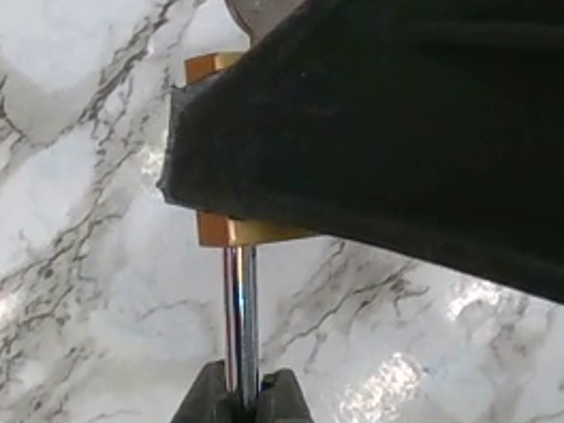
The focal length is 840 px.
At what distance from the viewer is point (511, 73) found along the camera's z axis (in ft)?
0.288

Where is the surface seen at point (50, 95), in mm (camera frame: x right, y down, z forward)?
(-78, -39, 287)

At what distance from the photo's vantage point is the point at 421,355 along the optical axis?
0.304 m

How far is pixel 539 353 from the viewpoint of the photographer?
1.023 ft

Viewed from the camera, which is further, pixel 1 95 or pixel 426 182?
pixel 1 95

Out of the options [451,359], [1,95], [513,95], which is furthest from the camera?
[451,359]

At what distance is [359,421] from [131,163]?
0.401 ft

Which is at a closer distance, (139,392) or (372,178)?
(372,178)

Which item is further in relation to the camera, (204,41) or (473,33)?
(204,41)

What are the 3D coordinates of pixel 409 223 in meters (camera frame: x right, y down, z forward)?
(0.014, 0.001, 0.096)

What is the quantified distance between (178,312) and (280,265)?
0.040 meters

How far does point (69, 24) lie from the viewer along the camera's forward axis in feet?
0.952

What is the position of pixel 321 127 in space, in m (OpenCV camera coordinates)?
(0.005, -0.010, 0.101)

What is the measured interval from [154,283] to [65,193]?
0.043 metres

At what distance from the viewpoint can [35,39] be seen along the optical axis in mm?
288

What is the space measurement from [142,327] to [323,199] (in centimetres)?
19.7

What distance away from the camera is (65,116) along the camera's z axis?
0.287 m

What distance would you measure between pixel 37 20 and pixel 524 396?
220mm

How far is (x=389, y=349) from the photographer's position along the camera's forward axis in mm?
302

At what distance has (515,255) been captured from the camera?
87 mm

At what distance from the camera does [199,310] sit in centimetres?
29.1

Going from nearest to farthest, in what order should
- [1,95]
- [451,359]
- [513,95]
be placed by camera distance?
[513,95]
[1,95]
[451,359]

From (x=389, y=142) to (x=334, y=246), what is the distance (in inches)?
8.08
